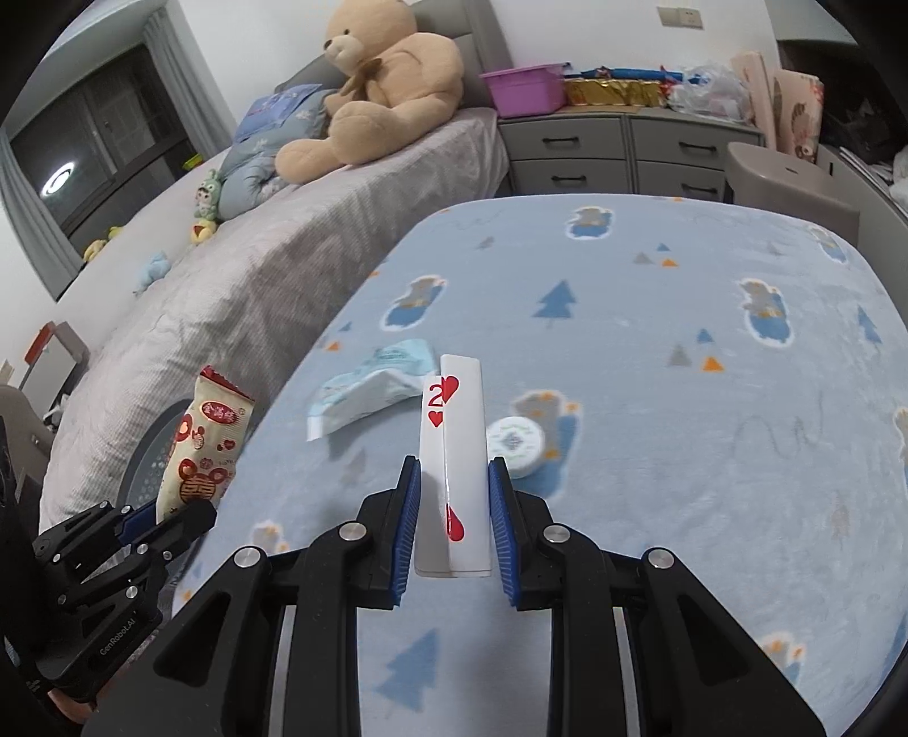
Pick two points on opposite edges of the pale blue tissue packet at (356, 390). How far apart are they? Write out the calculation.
Actual span ~ 11.3 cm
Edge pixels: (308, 411), (435, 357)
Apparent span = sqrt((435 - 308)**2 + (411 - 357)**2) = 138 px
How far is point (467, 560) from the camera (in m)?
0.103
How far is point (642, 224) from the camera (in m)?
0.335
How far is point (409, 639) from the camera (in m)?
0.155
